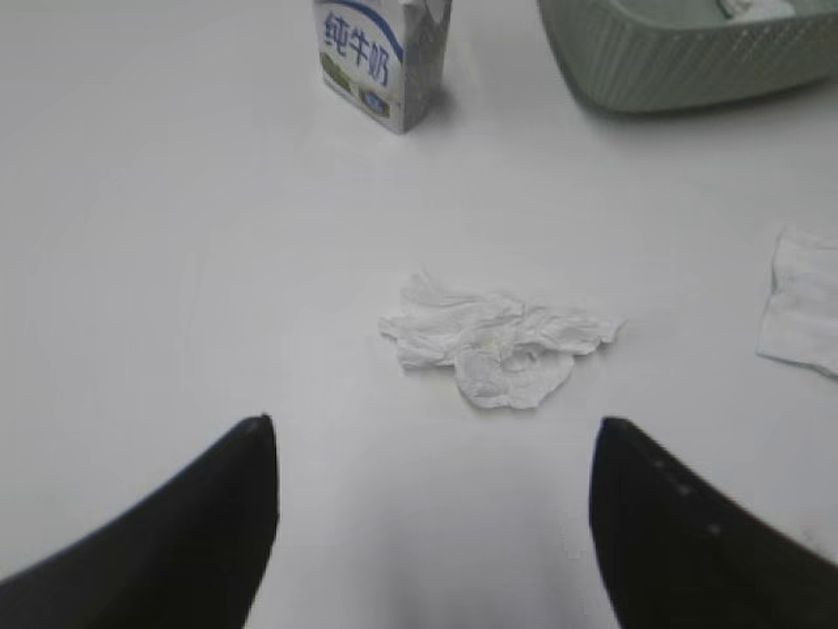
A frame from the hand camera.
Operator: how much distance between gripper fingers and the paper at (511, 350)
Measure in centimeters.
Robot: roughly 21.1 cm
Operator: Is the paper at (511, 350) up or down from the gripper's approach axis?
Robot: down
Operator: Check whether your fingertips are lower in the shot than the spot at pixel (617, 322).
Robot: yes
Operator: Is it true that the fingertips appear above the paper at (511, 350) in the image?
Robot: no
